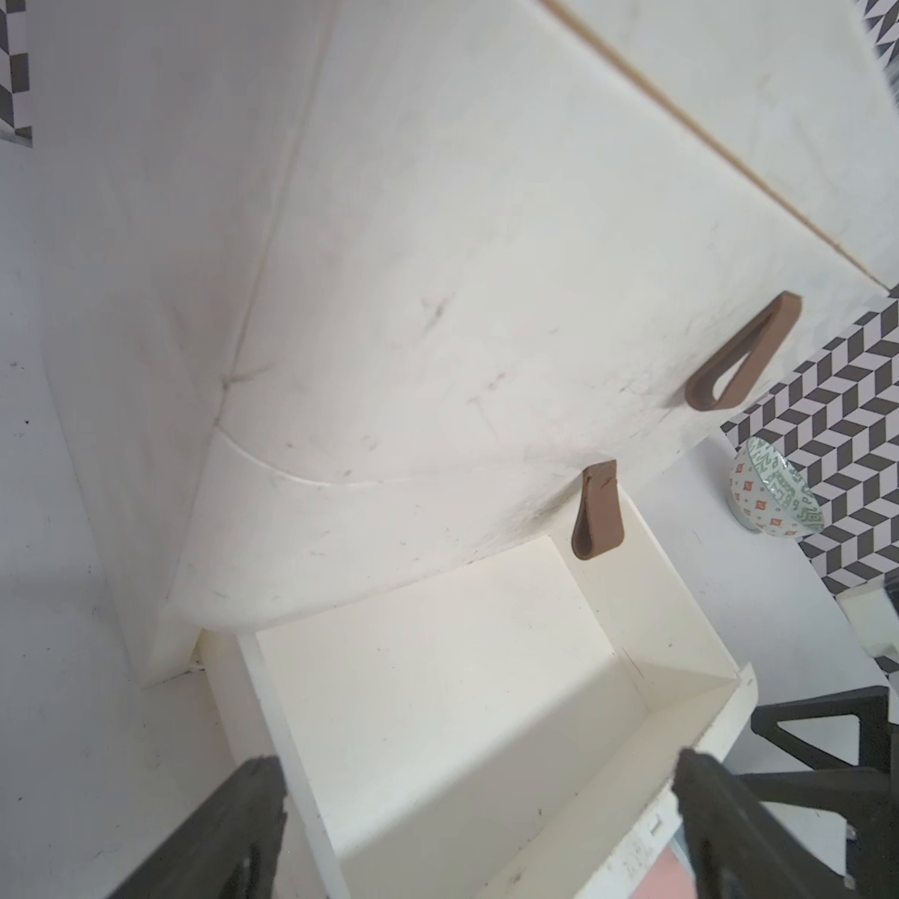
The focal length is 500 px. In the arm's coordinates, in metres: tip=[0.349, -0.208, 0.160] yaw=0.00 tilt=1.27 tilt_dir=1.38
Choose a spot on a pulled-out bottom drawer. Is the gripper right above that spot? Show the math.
Pulled-out bottom drawer: at (477, 713)
Spot straight below the gripper: (327, 834)
Offset right in the image ~ 0.095 m
Offset up in the image ~ 0.068 m
Image right, in the arm's axes = (cos(yaw), sin(yaw)) = (cos(0.00), sin(0.00)) = (1.000, 0.000)
Image up, in the arm's axes = (-sin(yaw), cos(yaw)) = (0.000, 1.000)
Move = offset right * image right + offset up * image up = 0.095 * (1.000, 0.000) + 0.068 * (0.000, 1.000) = (0.095, 0.068) m
Goal = tip + move = (0.349, -0.208) + (0.095, 0.068) = (0.444, -0.140) m
Length of the move = sqrt(0.095**2 + 0.068**2) = 0.117 m
Lined up (within 0.02 m)? 0.117 >= 0.02, so no
